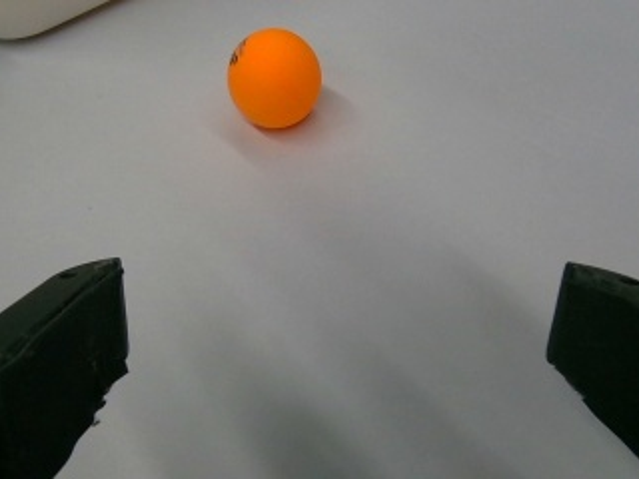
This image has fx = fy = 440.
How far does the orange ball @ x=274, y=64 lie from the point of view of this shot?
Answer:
about 17.0cm
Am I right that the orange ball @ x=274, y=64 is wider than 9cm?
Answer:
no
